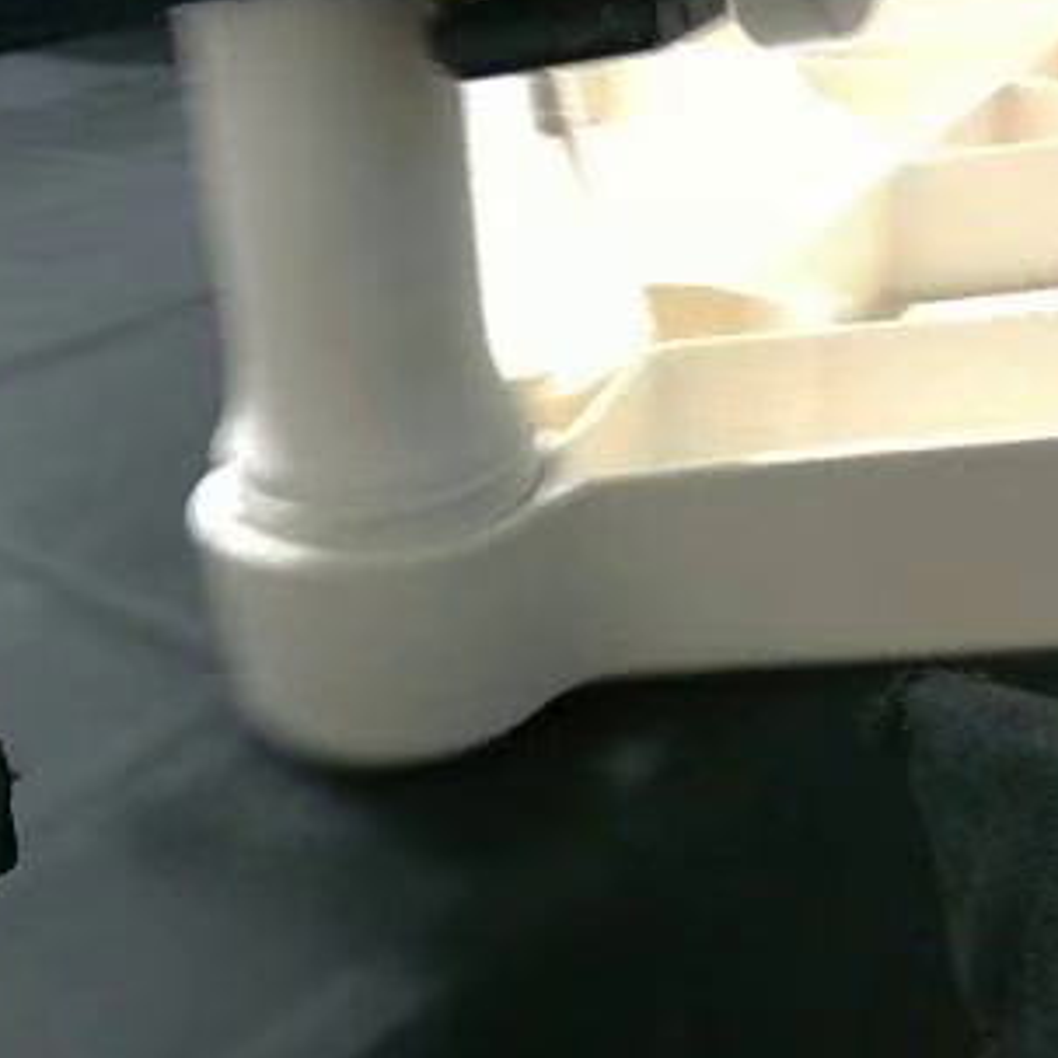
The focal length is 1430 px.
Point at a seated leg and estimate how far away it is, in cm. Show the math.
Pixel: (354, 445)
Edges: (217, 293), (473, 236)
Size in pixels = √((473 - 217)² + (293 - 236)²) = 262 px
Physical size ≈ 3.8 cm
Distance from the camera = focal length · physical size / size in pixels = 1430 · 3.8 / 262 = 20.7 cm
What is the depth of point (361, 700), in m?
0.221
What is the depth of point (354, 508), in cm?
20.9
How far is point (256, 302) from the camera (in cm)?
20.3
